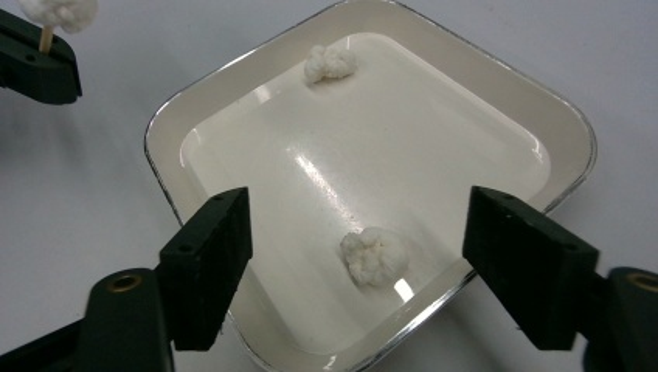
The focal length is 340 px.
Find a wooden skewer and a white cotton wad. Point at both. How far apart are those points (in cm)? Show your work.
Wooden skewer: pixel (47, 31), depth: about 12.4 cm
White cotton wad: pixel (373, 248), depth: about 11.9 cm
Offset in the image plane: about 14.4 cm
Depth offset = 12.4 - 11.9 = 0.5 cm
Distance = sqrt(offset in the image plane^2 + depth offset^2) = sqrt(14.4^2 + 0.5^2) = 14.4 cm
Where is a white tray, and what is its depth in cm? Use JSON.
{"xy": [359, 151], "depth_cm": 15.3}
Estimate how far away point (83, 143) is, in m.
0.186
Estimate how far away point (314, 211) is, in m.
0.141
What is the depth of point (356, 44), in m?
0.192
